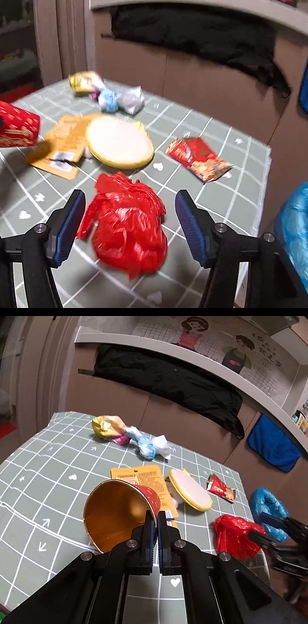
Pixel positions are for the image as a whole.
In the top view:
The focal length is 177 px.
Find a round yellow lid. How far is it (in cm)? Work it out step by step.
Pixel: (120, 144)
Edges: (86, 134), (154, 151)
Apparent size = sqrt((154 - 86)**2 + (151 - 134)**2) = 70 px
Actual size ~ 10.3 cm
Distance = focal length * actual size / apparent size = 177 * 10.3 / 70 = 26.0 cm
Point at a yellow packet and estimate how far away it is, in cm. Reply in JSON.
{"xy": [65, 141], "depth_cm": 28.4}
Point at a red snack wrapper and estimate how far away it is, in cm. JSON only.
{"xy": [197, 159], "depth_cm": 25.3}
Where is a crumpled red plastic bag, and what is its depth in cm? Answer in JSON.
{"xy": [131, 225], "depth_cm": 13.4}
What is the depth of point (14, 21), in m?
0.840
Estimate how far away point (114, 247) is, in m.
0.130
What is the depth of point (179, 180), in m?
0.237
